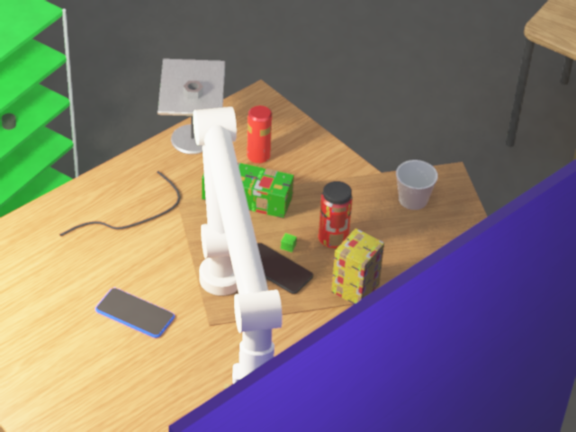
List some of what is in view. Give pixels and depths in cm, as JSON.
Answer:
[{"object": "box", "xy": [357, 266], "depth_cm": 304.5}]

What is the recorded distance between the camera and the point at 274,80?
4.978m

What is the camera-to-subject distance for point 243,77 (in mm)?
4981

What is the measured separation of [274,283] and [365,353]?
718 millimetres

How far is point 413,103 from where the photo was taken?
492.7cm

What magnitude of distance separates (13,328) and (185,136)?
663 mm

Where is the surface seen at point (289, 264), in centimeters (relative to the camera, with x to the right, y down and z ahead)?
(0.3, 10.1, 318.6)

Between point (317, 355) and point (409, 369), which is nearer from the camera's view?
point (317, 355)

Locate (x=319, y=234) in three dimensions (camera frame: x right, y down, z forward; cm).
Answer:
(6.6, 3.9, 323.2)

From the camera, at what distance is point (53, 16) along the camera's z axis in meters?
3.904

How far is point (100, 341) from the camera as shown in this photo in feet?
9.942

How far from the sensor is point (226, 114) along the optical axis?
2968 mm

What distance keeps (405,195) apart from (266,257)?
0.344 meters

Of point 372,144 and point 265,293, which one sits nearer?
point 265,293

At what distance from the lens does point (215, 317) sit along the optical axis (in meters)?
3.084

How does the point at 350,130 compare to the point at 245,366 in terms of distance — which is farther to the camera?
the point at 350,130

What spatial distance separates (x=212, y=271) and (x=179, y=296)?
0.290 ft

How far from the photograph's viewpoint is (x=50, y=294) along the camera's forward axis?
3113mm
